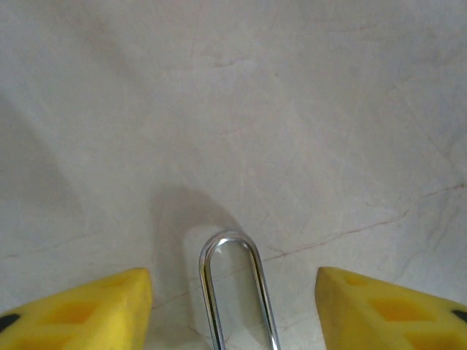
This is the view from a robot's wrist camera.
How should I move — left/right, up/down — so the gripper aims at the curved silver bar? Give it in mm. Just the number. Positive means right and down. -> [-5, -2]
